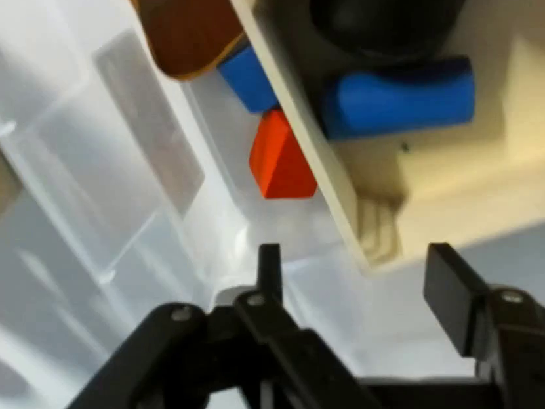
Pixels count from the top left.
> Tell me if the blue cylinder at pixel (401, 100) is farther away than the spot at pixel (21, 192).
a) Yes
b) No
b
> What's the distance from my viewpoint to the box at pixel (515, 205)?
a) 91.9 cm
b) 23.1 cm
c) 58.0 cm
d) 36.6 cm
b
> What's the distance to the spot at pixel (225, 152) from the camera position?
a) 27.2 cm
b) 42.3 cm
a
